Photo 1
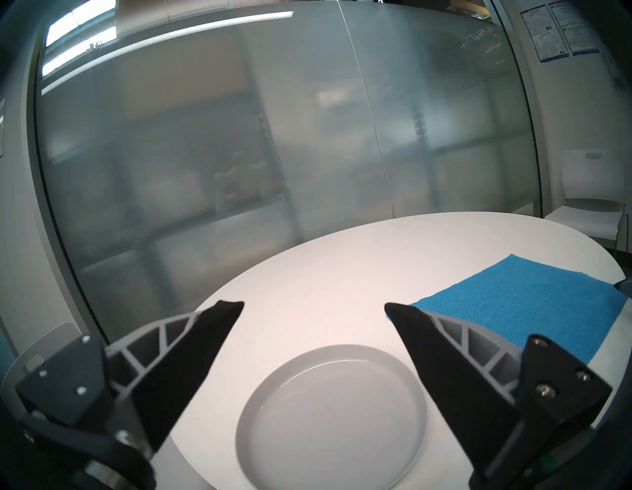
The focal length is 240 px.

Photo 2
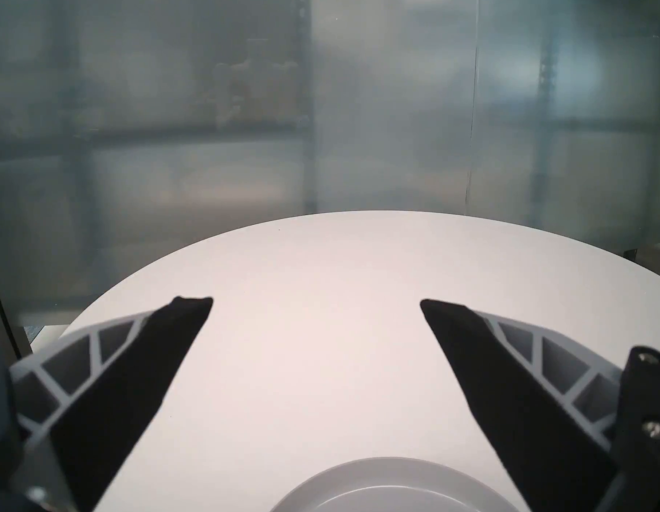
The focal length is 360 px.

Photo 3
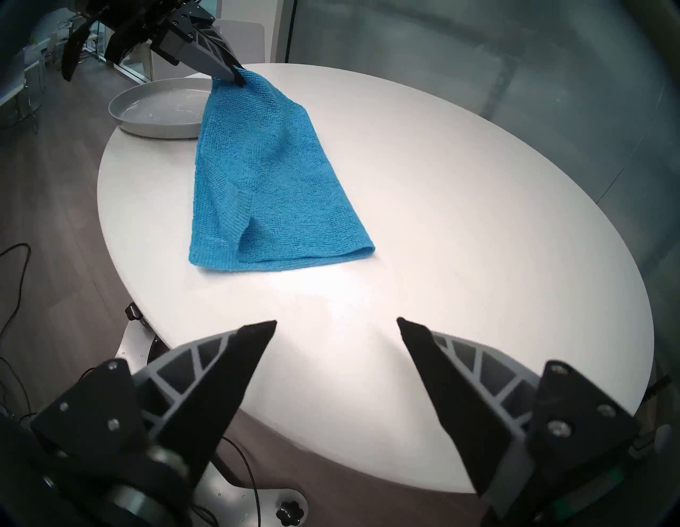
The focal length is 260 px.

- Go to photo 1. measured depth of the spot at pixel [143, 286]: 88.0 cm
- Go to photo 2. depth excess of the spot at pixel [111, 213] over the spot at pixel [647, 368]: 79.7 cm
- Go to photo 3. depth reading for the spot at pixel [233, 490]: 52.5 cm
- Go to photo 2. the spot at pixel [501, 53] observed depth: 88.2 cm
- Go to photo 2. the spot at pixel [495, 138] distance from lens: 98.4 cm
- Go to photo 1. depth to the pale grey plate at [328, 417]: 22.1 cm
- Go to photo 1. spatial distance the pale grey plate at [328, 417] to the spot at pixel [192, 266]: 87.1 cm
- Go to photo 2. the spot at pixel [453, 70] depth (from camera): 87.9 cm
